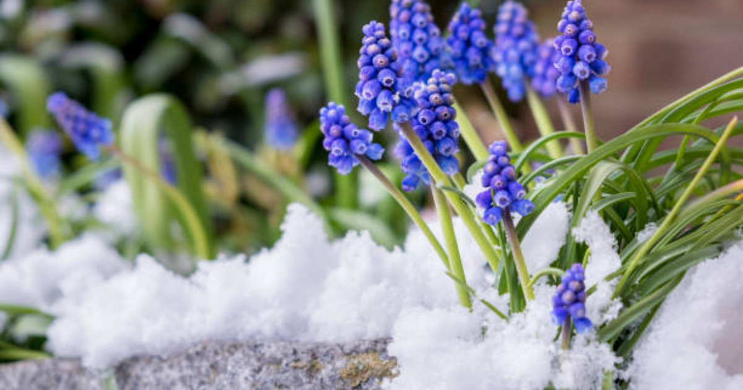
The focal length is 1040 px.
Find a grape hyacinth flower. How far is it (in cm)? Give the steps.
Location: (431, 131)
Edge pixels: (415, 188), (445, 72)
Apparent size = √((445 − 415)² + (188 − 72)²) = 120 px
Real size ≈ 3.9 cm
Depth = focal length × real size ÷ apparent size = 1040 × 3.9 ÷ 120 = 33.8 cm
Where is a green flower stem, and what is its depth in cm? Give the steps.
Location: (675, 208)
Edge pixels: (613, 296), (736, 116)
Apparent size = √((736 − 613)² + (296 − 116)²) = 218 px
Real size ≈ 6.7 cm
Depth = focal length × real size ÷ apparent size = 1040 × 6.7 ÷ 218 = 32.0 cm
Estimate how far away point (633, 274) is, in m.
0.337
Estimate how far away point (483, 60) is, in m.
0.423
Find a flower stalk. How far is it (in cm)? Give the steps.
Location: (452, 246)
Edge pixels: (434, 187), (468, 307)
Apparent size = √((468 − 434)² + (307 − 187)²) = 125 px
Real size ≈ 4.3 cm
Depth = focal length × real size ÷ apparent size = 1040 × 4.3 ÷ 125 = 35.8 cm
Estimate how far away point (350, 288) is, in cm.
39.5
